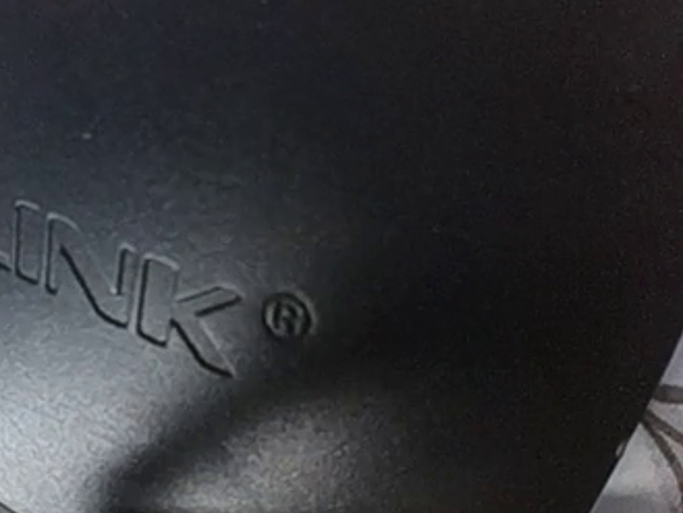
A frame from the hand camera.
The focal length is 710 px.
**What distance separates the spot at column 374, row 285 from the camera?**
Roughly 67 millimetres from the viewpoint.

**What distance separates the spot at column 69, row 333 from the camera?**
Roughly 84 millimetres from the viewpoint.

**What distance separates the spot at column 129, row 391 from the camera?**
Roughly 83 millimetres from the viewpoint.

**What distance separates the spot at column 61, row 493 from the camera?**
Roughly 95 millimetres from the viewpoint.

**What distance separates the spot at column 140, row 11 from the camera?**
Roughly 67 millimetres from the viewpoint.

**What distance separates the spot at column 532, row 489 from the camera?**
Roughly 66 millimetres from the viewpoint.

